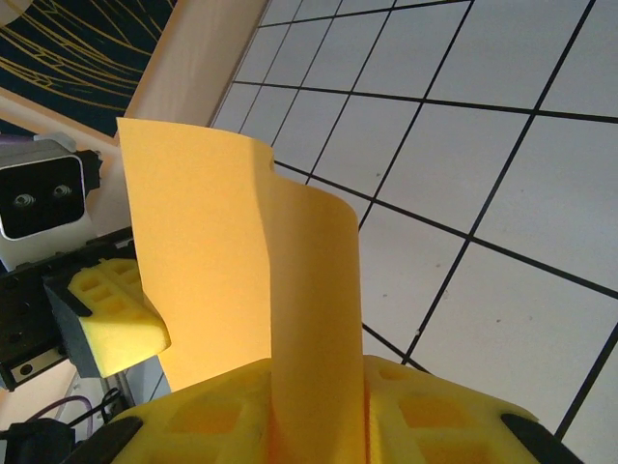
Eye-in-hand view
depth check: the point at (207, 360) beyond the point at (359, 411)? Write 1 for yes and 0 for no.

1

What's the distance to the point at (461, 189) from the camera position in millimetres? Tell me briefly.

Looks like 292 mm.

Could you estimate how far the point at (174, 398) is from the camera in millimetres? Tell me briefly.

Approximately 71 mm.

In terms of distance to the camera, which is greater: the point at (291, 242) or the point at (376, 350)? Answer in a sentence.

That's the point at (376, 350).

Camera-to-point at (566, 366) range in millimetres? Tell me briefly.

Approximately 215 mm.

